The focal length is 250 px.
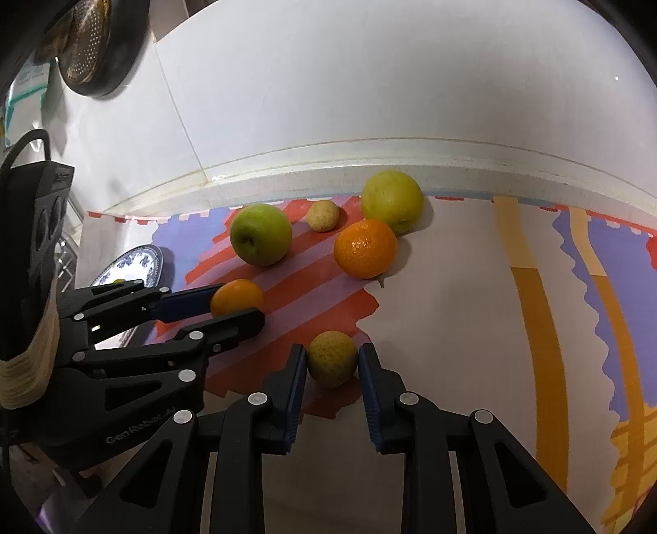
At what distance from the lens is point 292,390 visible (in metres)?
0.086

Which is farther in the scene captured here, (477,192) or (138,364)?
(477,192)

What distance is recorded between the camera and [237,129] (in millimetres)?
209

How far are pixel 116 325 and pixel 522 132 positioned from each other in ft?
1.078

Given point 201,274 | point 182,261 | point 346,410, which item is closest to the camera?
point 346,410

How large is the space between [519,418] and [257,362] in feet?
0.497

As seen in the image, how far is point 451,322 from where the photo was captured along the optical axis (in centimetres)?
13.5

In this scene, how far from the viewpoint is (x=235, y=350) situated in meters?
0.152

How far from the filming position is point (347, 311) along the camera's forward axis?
15.6 cm

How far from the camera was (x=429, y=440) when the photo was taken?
0.186ft

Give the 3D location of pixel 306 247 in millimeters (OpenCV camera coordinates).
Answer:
(-21, -29, 205)

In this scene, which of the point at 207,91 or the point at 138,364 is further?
the point at 207,91

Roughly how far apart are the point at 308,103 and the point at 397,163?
9.5 centimetres

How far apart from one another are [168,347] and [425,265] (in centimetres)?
16.0

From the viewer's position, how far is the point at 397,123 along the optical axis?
17.7 centimetres

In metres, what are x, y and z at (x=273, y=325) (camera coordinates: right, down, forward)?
(-0.038, 0.028, 0.160)

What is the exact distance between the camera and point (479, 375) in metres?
0.110

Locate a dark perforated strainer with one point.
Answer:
[88,45]
